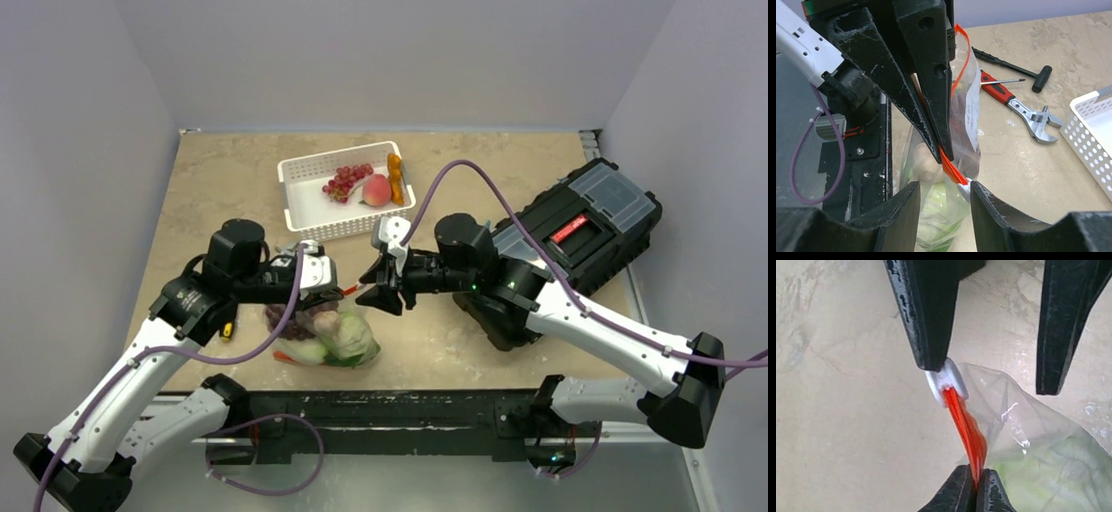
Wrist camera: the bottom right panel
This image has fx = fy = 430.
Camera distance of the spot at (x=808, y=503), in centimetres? About 41.5 cm.
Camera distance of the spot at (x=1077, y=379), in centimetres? About 39.2 cm.
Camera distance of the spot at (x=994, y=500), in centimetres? About 10.8 cm.
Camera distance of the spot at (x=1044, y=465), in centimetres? About 23.5 cm.
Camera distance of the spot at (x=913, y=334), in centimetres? About 12.6 cm.
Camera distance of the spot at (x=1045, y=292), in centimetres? About 10.3 cm.
